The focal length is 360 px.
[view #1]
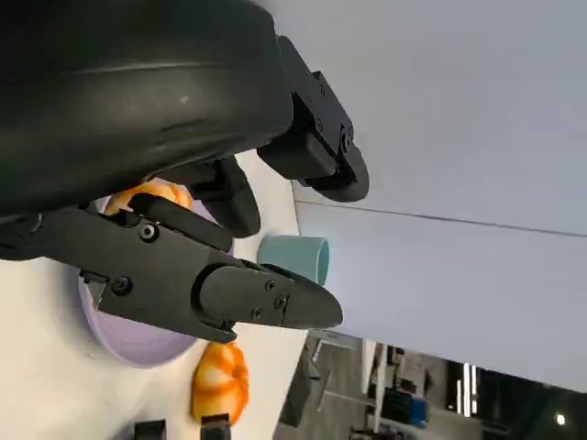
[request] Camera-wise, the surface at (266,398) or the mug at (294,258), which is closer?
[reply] the mug at (294,258)
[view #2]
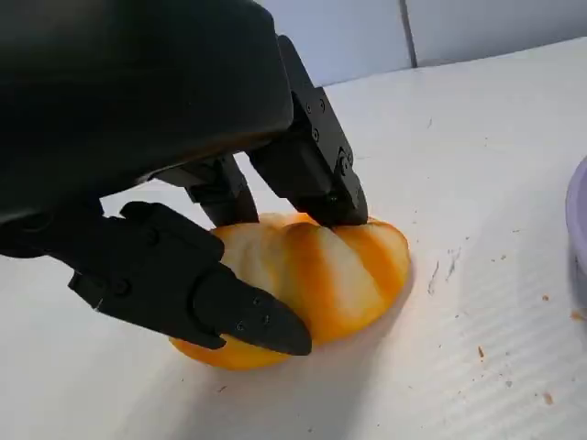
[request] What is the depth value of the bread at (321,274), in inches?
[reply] about 5.5 inches
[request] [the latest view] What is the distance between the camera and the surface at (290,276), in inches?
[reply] about 5.4 inches
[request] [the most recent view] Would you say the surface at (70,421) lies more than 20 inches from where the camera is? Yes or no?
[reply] no
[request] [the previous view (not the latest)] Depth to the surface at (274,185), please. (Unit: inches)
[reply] about 23.7 inches
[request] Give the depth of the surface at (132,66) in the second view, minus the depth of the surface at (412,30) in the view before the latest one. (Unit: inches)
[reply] -14.8 inches
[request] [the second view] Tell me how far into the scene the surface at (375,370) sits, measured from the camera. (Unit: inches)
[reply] about 5.4 inches
